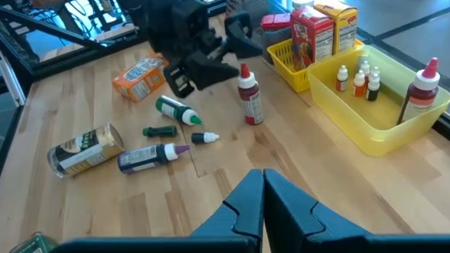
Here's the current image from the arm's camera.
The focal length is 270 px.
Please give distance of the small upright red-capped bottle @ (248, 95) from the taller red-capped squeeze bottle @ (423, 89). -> About 24.2 centimeters.
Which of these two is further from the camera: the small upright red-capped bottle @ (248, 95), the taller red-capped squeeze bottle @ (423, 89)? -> Farther: the small upright red-capped bottle
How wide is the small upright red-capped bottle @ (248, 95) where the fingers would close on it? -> About 3.4 centimeters.
